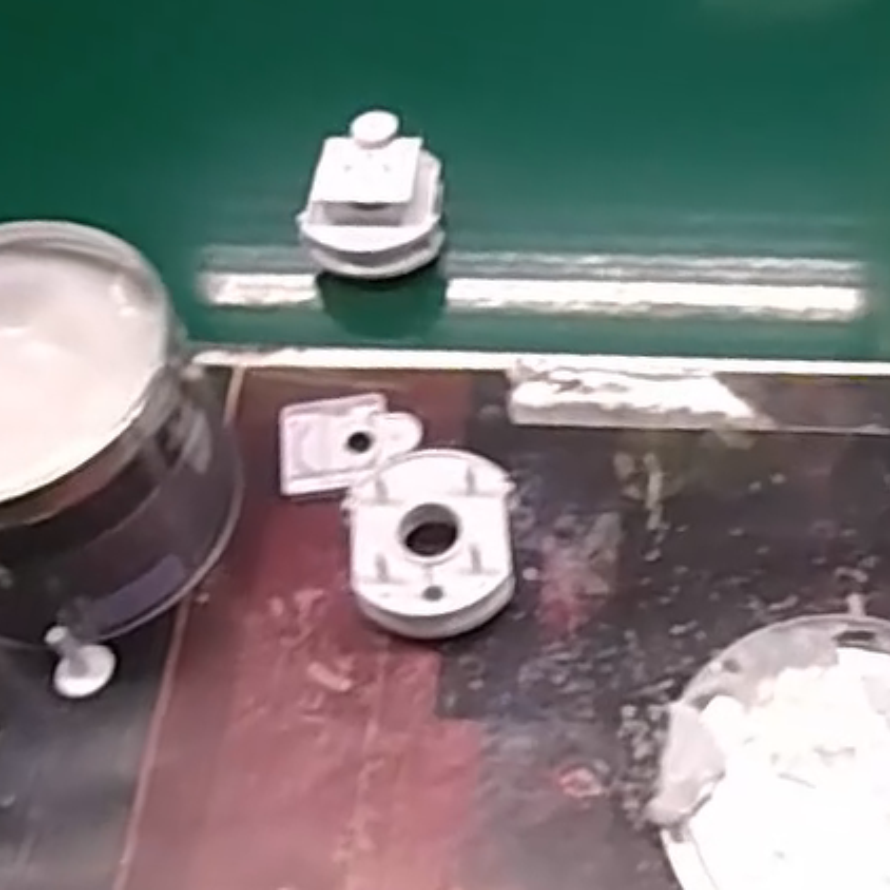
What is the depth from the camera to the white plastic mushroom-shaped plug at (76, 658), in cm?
47.6
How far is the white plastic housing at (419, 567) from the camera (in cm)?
49.2
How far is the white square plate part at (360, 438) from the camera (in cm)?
53.9
